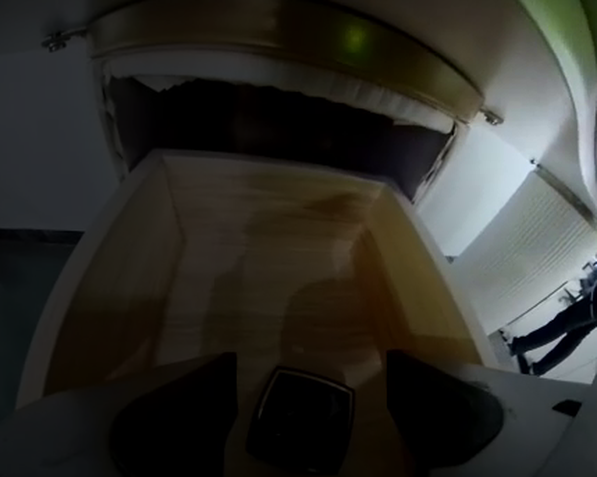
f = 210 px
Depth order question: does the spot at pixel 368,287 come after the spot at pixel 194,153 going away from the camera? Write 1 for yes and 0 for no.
1
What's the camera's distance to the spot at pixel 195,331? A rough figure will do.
16 centimetres
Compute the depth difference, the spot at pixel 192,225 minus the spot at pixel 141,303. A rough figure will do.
8 centimetres
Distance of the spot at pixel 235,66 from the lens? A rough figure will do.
8 centimetres
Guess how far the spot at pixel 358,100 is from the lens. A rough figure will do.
9 centimetres
